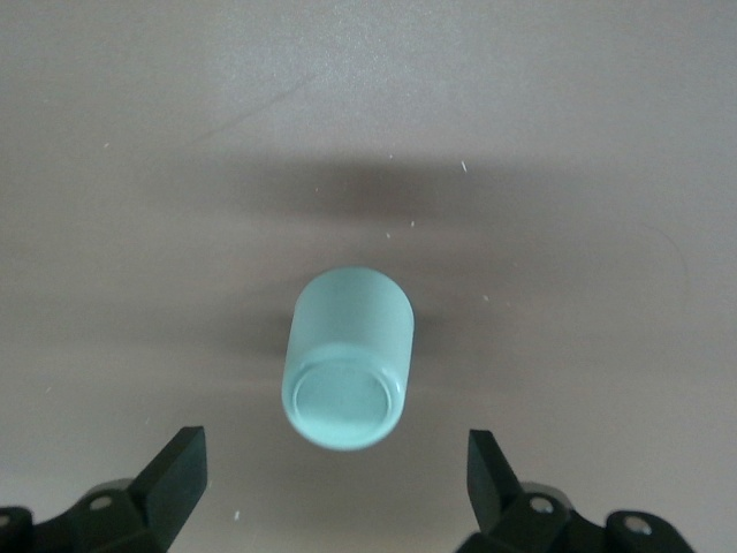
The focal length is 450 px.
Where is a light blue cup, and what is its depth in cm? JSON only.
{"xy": [349, 351], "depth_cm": 18.9}
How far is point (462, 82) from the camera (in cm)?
22.8
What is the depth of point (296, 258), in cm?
26.2
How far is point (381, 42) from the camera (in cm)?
22.3
